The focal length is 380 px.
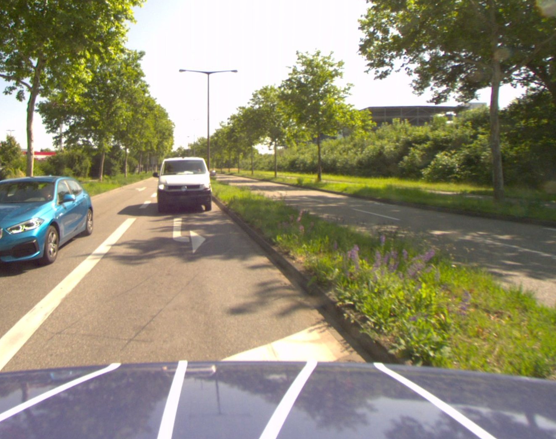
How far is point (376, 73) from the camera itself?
1775 cm

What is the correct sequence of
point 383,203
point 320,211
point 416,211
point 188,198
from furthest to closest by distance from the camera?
point 383,203, point 416,211, point 320,211, point 188,198

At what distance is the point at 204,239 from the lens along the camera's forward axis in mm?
9084

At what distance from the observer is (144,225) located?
34.7 feet

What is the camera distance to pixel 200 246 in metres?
8.11

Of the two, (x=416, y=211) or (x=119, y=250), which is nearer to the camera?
(x=119, y=250)

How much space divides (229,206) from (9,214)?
8.97 metres

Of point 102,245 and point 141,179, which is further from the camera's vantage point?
point 141,179

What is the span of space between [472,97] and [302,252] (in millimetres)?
20503

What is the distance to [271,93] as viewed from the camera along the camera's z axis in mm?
45178

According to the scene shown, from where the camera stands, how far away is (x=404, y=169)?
4168 cm

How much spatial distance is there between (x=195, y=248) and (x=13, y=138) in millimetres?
46622

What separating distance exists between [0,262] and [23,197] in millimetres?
2652

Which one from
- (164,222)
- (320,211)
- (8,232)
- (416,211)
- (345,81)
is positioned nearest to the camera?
(8,232)

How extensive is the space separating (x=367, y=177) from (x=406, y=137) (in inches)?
232

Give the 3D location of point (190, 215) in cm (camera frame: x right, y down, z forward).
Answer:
(-298, -11, 1256)

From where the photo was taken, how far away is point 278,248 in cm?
705

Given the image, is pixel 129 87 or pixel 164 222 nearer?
pixel 164 222

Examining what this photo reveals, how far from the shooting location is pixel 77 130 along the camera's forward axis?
919 inches

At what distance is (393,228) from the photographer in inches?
496

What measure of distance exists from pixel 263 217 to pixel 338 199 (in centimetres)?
1346

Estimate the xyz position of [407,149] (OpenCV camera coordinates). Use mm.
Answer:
(13104, -7717, 45018)

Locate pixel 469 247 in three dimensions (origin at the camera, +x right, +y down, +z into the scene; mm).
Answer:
(4044, 542, 9989)
